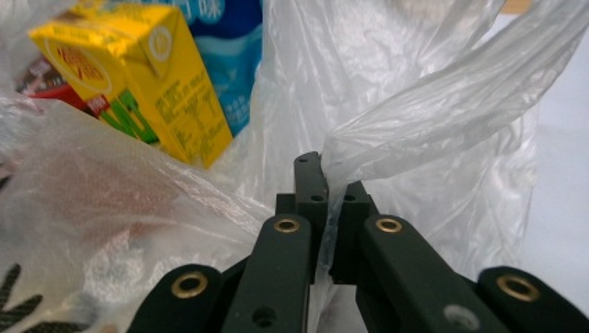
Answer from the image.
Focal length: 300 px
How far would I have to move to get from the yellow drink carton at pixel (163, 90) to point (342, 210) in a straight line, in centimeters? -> 11.1
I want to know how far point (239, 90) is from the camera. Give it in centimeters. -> 19.8
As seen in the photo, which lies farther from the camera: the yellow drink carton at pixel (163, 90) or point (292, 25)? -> point (292, 25)
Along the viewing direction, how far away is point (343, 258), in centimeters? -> 8.4
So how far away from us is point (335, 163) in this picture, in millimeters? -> 108
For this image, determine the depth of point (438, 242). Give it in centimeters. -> 15.1
